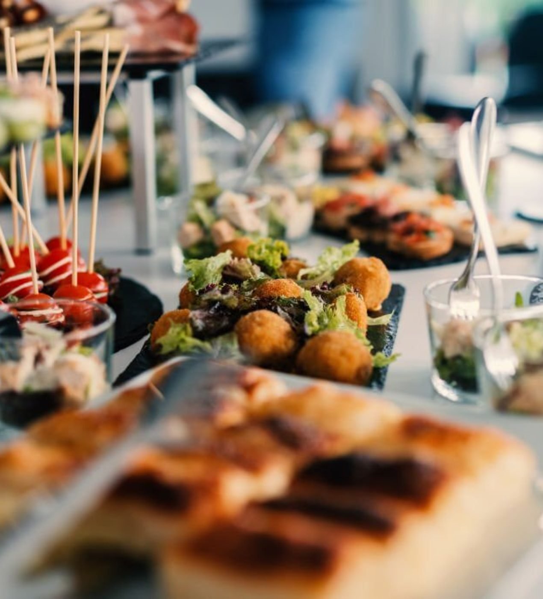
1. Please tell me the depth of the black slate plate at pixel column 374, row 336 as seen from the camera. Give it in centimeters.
83.4 centimeters
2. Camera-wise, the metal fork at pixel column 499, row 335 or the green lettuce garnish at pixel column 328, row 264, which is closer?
The metal fork
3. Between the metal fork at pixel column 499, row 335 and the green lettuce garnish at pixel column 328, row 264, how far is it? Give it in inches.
9.0 inches
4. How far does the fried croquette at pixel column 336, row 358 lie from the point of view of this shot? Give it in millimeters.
734 millimeters
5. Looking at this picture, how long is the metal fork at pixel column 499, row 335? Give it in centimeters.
13.5 centimeters
